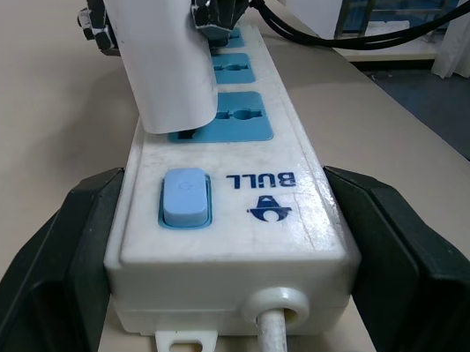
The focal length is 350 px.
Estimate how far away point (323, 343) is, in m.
0.09
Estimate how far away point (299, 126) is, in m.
0.11
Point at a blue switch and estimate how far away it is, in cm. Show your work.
Position in the image: (186, 205)
Edges: (162, 198), (209, 198)
Apparent size = 209 - 162 = 47 px
Physical size ≈ 1.1 cm
Distance = focal length · physical size / apparent size = 350 · 1.1 / 47 = 8.2 cm
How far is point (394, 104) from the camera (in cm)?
21.2
